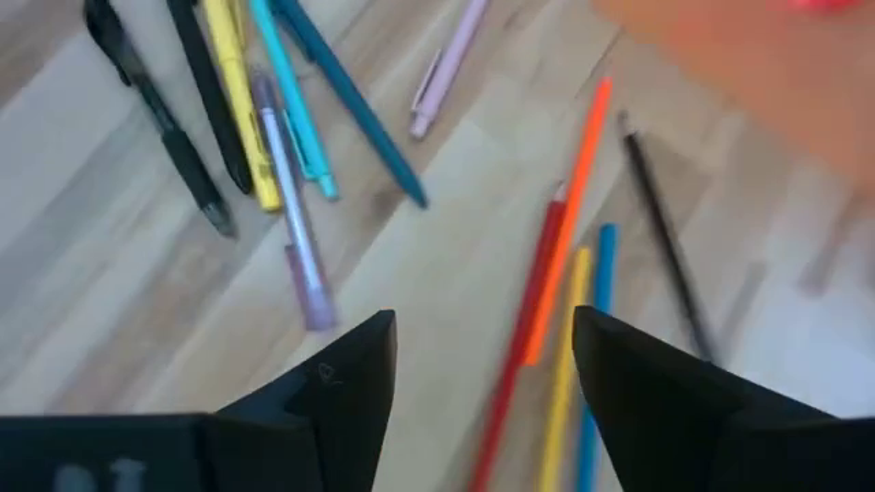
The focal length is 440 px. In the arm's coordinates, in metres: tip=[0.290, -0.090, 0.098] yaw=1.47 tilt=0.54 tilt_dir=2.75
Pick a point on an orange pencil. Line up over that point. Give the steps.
Orange pencil: pixel (596, 115)
Spot straight below the gripper: (426, 326)
Error right in the picture ≈ 0.093 m
Error up in the picture ≈ 0.113 m
Picture right, in the arm's axes = (cos(yaw), sin(yaw)) = (cos(1.47), sin(1.47)) = (0.101, 0.995)
Picture up, in the arm's axes = (-sin(yaw), cos(yaw)) = (-0.995, 0.101)
Move = error right × picture right + error up × picture up = 0.093 × (0.101, 0.995) + 0.113 × (-0.995, 0.101) = (-0.103, 0.104) m
Goal = tip + move = (0.290, -0.090) + (-0.103, 0.104) = (0.187, 0.014) m
Length of the move = √((-0.103)² + 0.104²) = 0.146 m
Lined up before moving (within 0.02 m)? 0.146 ≥ 0.02, so no
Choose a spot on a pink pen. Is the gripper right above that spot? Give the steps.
Pink pen: pixel (432, 90)
Spot straight below the gripper: (426, 326)
Error right in the picture ≈ 0.002 m
Error up in the picture ≈ 0.120 m
Picture right, in the arm's axes = (cos(yaw), sin(yaw)) = (cos(1.47), sin(1.47)) = (0.101, 0.995)
Picture up, in the arm's axes = (-sin(yaw), cos(yaw)) = (-0.995, 0.101)
Move = error right × picture right + error up × picture up = 0.002 × (0.101, 0.995) + 0.120 × (-0.995, 0.101) = (-0.119, 0.014) m
Goal = tip + move = (0.290, -0.090) + (-0.119, 0.014) = (0.171, -0.076) m
Length of the move = √((-0.119)² + 0.014²) = 0.120 m
Lined up (within 0.02 m)? 0.120 ≥ 0.02, so no
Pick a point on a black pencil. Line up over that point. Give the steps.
Black pencil: pixel (645, 183)
Spot straight below the gripper: (426, 326)
Error right in the picture ≈ 0.120 m
Error up in the picture ≈ 0.075 m
Picture right, in the arm's axes = (cos(yaw), sin(yaw)) = (cos(1.47), sin(1.47)) = (0.101, 0.995)
Picture up, in the arm's axes = (-sin(yaw), cos(yaw)) = (-0.995, 0.101)
Move = error right × picture right + error up × picture up = 0.120 × (0.101, 0.995) + 0.075 × (-0.995, 0.101) = (-0.063, 0.127) m
Goal = tip + move = (0.290, -0.090) + (-0.063, 0.127) = (0.227, 0.037) m
Length of the move = √((-0.063)² + 0.127²) = 0.142 m
Lined up before moving (within 0.02 m)? 0.142 ≥ 0.02, so no
